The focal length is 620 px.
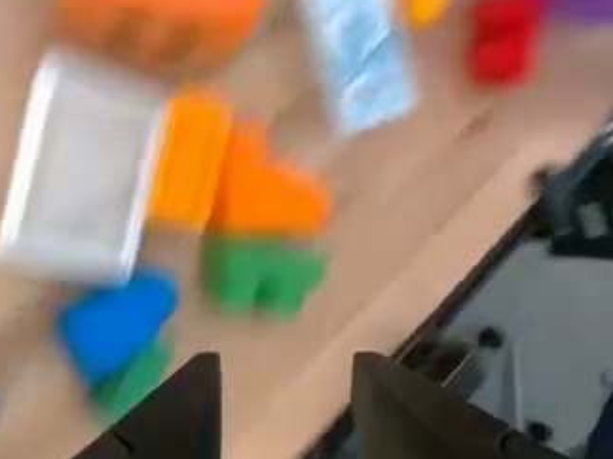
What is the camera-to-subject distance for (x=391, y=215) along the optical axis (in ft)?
1.41

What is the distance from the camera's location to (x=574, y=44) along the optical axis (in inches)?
21.74

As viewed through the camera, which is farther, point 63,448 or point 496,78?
point 496,78

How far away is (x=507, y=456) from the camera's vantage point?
0.07 metres

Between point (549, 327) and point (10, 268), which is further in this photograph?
point (549, 327)

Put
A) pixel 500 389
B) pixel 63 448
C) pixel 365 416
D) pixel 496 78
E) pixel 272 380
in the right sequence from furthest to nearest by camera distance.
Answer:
pixel 500 389
pixel 496 78
pixel 272 380
pixel 63 448
pixel 365 416

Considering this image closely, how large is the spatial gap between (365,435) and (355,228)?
31.5 centimetres

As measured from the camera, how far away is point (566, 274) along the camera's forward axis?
2092 millimetres

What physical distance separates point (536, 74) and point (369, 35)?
197mm

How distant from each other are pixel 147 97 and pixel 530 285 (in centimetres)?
185.6

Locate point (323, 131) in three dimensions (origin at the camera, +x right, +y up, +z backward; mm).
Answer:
(9, 60, -391)

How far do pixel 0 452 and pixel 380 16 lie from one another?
12.83 inches

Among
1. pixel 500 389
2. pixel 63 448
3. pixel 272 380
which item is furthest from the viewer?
pixel 500 389

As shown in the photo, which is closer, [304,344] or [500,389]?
[304,344]

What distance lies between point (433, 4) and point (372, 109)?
0.08 meters

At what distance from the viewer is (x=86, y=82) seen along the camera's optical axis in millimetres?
282

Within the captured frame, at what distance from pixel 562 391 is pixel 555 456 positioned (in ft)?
7.32

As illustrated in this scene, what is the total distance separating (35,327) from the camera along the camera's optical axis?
0.28 m

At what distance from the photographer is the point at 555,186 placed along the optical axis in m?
0.53

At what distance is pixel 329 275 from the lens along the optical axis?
0.40 metres

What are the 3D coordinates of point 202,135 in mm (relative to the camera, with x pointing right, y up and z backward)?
(-54, 48, -314)

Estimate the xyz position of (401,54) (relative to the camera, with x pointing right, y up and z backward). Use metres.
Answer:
(0.058, 0.110, -0.403)

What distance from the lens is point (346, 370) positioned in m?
0.41
